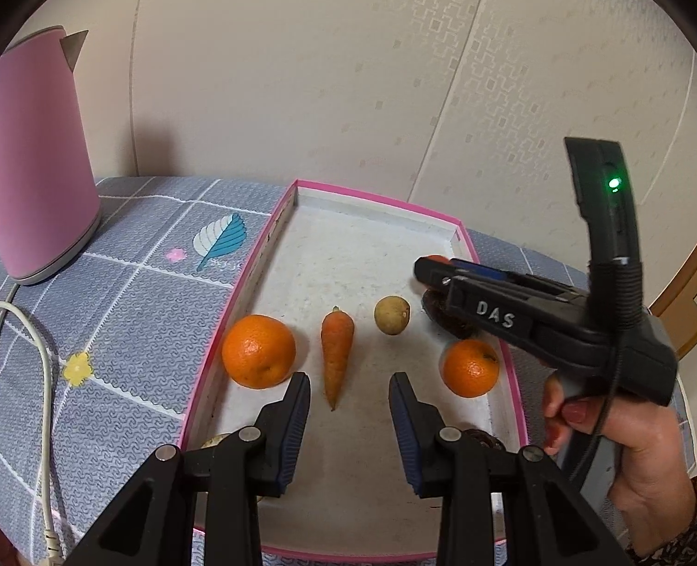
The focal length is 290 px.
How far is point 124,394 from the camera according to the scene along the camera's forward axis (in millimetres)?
125

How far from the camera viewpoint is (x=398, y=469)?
0.134 meters

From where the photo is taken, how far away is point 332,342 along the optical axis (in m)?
0.167

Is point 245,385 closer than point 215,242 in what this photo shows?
Yes

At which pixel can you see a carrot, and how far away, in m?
(336,346), 0.166 m

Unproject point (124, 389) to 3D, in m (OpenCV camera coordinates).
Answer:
(-0.140, 0.063, 0.127)

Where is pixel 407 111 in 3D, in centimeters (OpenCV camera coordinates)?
(6.3, -18.7, 26.5)

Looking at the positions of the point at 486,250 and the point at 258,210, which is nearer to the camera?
the point at 258,210

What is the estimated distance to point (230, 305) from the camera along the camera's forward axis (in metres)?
0.157

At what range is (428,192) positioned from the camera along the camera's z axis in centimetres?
33.3

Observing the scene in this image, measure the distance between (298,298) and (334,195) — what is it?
0.133 m

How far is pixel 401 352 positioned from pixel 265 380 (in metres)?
0.097

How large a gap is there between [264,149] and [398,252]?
198 millimetres

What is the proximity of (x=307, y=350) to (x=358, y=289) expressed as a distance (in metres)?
0.070

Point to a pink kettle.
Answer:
(36, 165)

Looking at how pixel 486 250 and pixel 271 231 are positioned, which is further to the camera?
pixel 486 250

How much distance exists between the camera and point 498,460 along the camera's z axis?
2.50 inches

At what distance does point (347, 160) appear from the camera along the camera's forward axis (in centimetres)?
31.1

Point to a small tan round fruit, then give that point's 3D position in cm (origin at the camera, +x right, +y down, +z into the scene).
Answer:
(392, 314), at (2.9, 2.1, 18.6)

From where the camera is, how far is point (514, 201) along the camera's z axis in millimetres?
323
